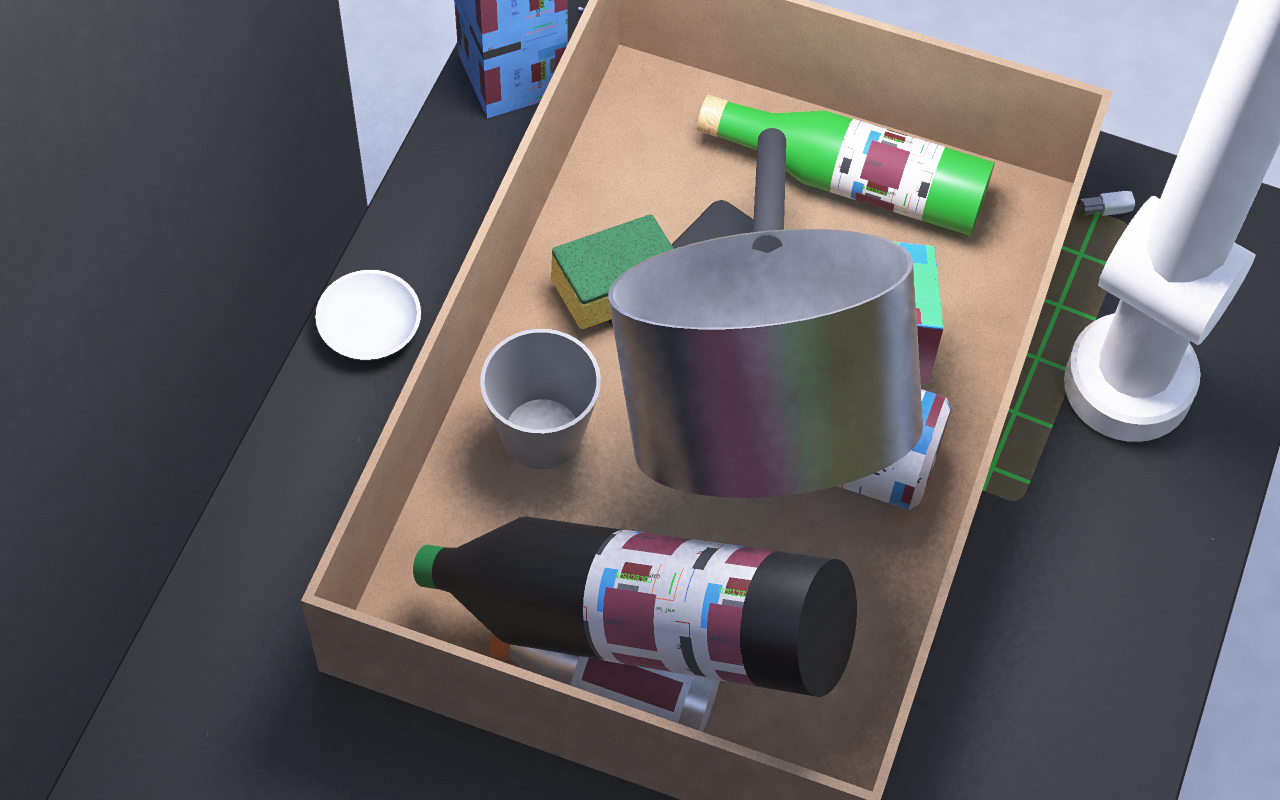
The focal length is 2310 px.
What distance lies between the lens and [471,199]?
182.8 cm

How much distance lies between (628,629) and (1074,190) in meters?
0.493

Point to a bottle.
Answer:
(656, 601)

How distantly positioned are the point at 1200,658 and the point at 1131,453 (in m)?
0.168

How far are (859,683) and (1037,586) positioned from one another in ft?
0.507

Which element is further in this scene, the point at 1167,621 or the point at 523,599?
the point at 1167,621

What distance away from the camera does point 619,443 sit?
1.721 m

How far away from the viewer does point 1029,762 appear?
160.9 cm

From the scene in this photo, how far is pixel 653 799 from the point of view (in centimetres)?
159.0

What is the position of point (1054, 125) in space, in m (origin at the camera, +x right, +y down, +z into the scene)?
(0.322, -0.213, 1.793)

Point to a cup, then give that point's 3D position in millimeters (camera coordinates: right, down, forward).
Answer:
[541,395], at (-74, -3, 1730)

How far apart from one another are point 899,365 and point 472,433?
386mm

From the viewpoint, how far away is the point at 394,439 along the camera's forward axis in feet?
5.257

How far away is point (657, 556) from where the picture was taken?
149.3 cm

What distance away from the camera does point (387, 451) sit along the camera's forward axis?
1.594m

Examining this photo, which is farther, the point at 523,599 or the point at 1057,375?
the point at 1057,375

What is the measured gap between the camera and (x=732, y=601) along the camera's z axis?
145.2cm

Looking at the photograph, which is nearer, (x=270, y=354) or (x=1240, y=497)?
(x=1240, y=497)

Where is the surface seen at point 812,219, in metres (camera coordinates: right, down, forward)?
(0.136, -0.142, 1.823)
